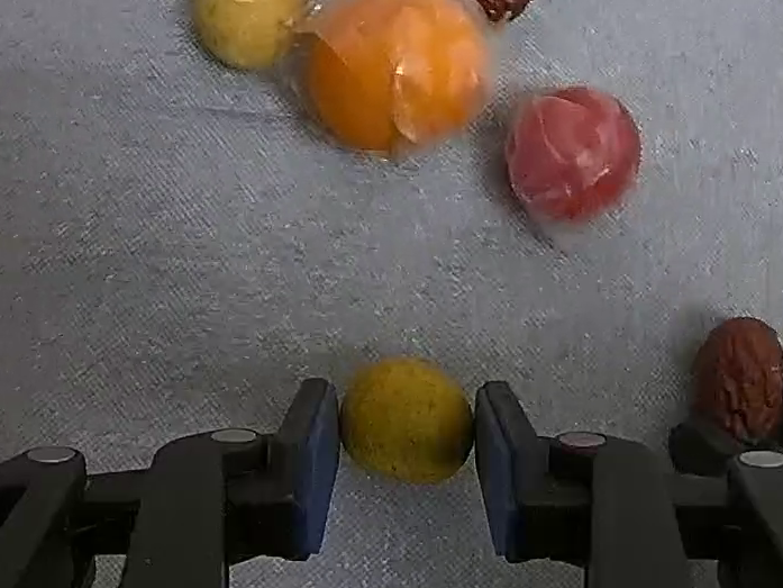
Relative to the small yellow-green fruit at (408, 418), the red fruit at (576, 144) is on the right in the image.
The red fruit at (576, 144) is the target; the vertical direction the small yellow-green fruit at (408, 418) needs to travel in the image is up.
